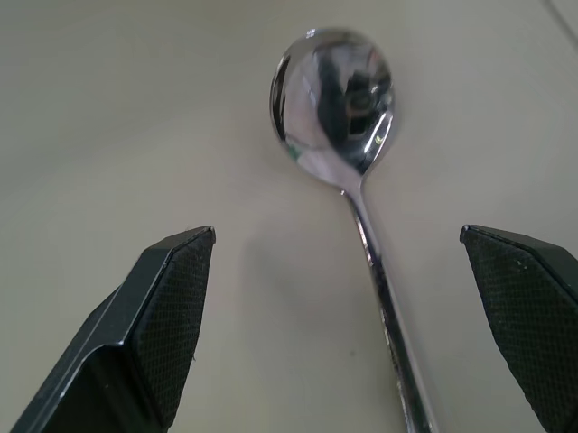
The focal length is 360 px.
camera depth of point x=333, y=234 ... 4.7 inches
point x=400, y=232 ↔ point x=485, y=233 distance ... 1.3 inches
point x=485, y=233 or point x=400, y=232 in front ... Point x=485, y=233
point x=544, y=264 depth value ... 2.8 inches
